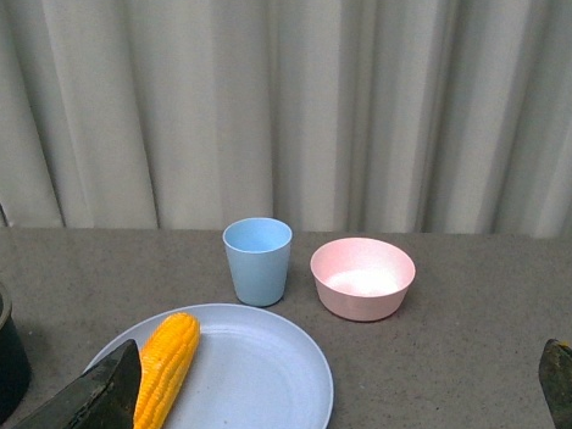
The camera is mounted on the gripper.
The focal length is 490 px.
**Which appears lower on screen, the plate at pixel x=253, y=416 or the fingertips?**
The plate at pixel x=253, y=416 is lower in the picture.

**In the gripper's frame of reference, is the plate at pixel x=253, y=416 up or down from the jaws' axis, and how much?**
It's 27.3cm down in the gripper's frame.

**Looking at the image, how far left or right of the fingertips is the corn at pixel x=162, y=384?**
Close to 11.6cm to the left.

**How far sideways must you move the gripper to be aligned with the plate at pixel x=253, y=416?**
4.2cm to the left, more or less.

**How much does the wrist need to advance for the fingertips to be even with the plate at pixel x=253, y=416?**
Around 21.5cm forward.

